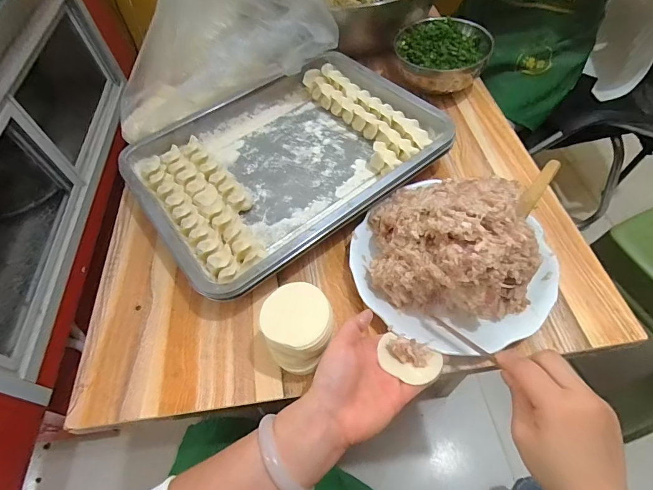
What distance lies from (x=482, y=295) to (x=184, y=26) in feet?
2.043

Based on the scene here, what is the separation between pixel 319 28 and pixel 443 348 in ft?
1.461

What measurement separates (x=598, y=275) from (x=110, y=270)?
0.604m

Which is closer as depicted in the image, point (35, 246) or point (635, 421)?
point (635, 421)

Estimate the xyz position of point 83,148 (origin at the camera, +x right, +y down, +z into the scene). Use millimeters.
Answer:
(-671, -267, 1020)

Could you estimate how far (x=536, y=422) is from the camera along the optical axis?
272mm

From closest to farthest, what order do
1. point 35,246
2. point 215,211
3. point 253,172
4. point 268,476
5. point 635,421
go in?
1. point 268,476
2. point 215,211
3. point 253,172
4. point 635,421
5. point 35,246

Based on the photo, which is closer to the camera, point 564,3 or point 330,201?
point 330,201

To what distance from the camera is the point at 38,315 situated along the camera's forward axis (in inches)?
29.65

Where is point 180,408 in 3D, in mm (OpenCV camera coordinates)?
(-149, 166, 376)

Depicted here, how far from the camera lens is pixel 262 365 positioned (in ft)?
1.289

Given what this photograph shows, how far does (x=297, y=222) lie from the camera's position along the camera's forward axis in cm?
47.4

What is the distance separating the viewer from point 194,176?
19.72 inches

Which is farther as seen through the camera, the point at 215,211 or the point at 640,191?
the point at 640,191

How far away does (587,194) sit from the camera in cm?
126.4

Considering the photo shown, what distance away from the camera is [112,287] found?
0.472m

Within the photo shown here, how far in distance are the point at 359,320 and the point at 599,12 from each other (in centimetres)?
89.1

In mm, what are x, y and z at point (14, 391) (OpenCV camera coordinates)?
(-571, 269, 677)

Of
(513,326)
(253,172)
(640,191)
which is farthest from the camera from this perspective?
(640,191)

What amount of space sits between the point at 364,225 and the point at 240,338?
197mm

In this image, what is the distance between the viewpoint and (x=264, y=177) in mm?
520

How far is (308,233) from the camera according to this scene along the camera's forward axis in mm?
416

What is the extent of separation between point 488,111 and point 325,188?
0.300 m
